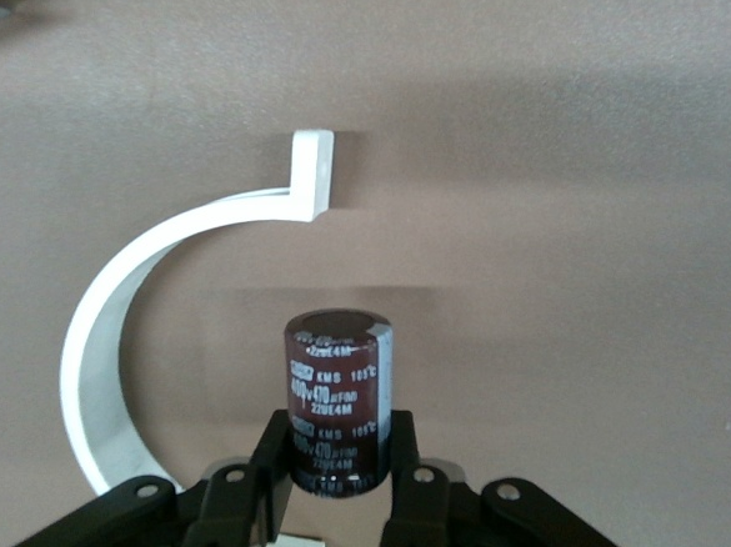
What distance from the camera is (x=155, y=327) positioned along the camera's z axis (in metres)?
0.18

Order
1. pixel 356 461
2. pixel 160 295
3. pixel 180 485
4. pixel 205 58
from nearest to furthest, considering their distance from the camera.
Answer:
pixel 356 461, pixel 205 58, pixel 160 295, pixel 180 485

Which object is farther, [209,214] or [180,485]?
[180,485]

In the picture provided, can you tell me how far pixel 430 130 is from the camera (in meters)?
0.15

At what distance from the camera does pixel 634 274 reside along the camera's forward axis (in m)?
0.16

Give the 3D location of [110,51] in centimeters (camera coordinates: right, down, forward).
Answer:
(-8.0, -6.9, 15.1)

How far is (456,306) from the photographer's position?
0.564 feet

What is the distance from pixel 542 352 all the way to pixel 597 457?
2.12 inches

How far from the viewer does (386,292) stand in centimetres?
17.2

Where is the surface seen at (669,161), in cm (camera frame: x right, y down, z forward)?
(9.7, -3.6, 15.2)

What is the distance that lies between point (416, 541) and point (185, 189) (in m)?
0.13

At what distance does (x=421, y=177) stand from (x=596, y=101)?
5.8cm

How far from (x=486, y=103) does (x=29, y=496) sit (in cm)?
24.8

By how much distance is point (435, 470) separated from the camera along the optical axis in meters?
0.12

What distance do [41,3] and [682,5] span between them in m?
0.19

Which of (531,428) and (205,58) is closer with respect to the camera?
(205,58)

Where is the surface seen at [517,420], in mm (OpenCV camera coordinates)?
(59, 57, 186)

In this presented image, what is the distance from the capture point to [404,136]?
154 millimetres

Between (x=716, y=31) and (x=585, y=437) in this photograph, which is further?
(x=585, y=437)

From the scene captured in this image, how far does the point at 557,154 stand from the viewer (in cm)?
15.3

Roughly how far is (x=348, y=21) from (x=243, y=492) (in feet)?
0.43

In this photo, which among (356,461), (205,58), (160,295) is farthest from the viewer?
(160,295)

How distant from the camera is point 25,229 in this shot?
0.17 meters
